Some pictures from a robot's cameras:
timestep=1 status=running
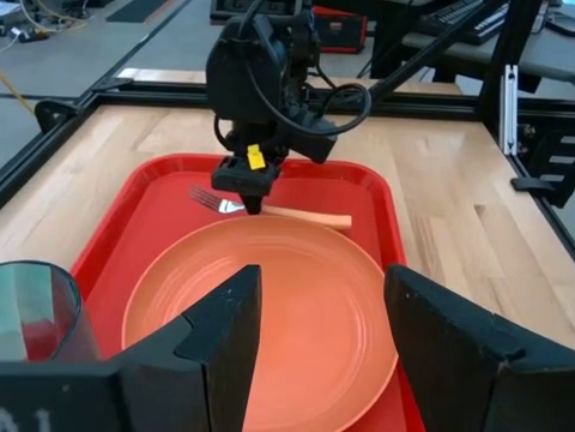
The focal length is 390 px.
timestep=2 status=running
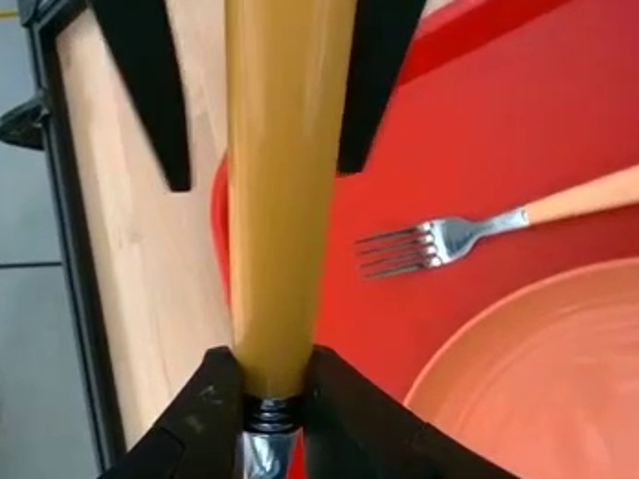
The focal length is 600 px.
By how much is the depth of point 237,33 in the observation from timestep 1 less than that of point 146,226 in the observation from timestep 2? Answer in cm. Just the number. 12.9
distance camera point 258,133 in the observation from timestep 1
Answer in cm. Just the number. 39.4
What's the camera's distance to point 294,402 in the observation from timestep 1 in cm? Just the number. 30.1
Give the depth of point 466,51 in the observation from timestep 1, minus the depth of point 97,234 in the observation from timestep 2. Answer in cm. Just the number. 39.6
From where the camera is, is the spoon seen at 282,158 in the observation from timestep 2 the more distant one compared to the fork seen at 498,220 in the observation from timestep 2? no
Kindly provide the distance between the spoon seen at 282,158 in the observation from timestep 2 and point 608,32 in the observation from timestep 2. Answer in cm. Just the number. 27.3
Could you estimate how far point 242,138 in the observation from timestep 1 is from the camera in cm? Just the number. 39.6
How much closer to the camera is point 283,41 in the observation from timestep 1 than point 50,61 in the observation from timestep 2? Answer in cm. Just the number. 15.1
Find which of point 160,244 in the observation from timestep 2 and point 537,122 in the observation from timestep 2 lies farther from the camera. point 160,244 in the observation from timestep 2
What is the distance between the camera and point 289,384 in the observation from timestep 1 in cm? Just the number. 31.8
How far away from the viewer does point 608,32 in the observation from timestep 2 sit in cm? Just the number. 29.7
